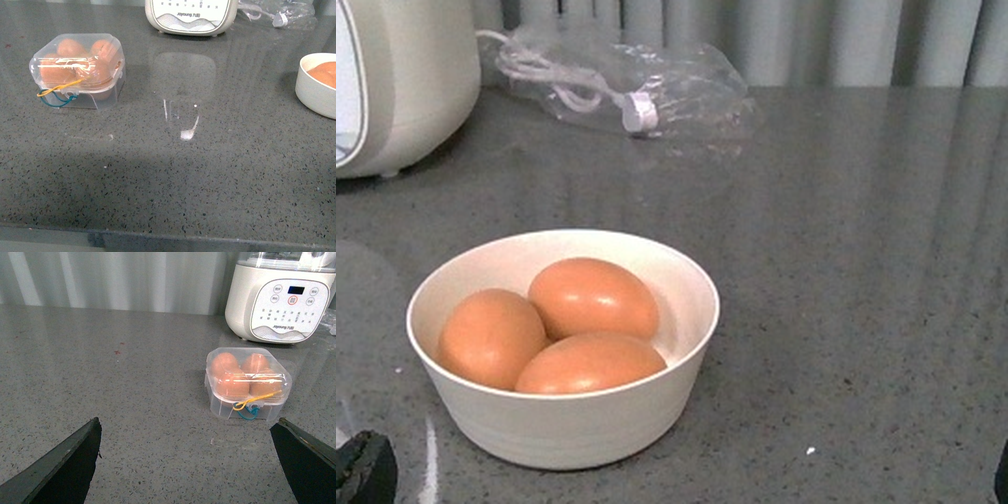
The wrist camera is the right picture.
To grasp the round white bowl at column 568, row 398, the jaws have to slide left.
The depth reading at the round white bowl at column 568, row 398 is 23.7 centimetres.
